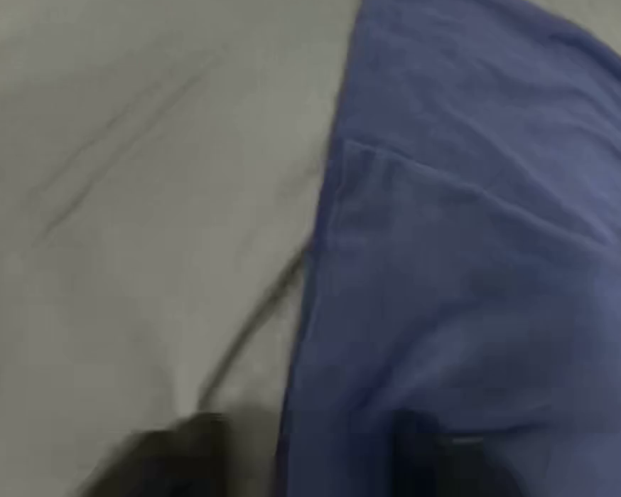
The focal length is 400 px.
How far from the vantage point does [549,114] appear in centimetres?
19.9

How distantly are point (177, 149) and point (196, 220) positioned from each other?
2.9 cm

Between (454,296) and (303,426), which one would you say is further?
(454,296)

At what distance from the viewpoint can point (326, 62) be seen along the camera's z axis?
17.1 centimetres

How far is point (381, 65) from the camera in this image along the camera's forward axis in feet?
0.588

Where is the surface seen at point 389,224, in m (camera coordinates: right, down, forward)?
(0.027, -0.008, 0.137)

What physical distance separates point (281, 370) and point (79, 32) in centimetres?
17.2

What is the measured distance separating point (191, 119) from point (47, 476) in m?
0.125

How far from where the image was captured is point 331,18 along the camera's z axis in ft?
0.622

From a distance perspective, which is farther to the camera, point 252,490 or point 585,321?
point 585,321

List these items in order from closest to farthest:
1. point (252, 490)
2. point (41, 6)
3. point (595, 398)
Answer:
point (252, 490) < point (595, 398) < point (41, 6)

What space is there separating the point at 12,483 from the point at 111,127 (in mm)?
120

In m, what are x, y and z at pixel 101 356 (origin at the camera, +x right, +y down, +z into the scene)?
(-0.057, 0.029, 0.098)

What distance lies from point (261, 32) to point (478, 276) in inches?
5.63

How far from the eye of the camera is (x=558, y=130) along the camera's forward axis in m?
0.194

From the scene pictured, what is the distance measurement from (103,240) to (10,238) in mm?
33

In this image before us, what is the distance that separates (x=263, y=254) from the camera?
122mm

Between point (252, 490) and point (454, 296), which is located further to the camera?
point (454, 296)

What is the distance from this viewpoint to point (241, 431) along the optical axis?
9.8cm

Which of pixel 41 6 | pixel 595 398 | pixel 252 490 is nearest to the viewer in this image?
pixel 252 490

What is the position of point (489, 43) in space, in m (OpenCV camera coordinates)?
(0.114, -0.130, 0.220)

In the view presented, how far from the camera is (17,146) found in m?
0.119

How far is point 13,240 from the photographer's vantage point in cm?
10.5
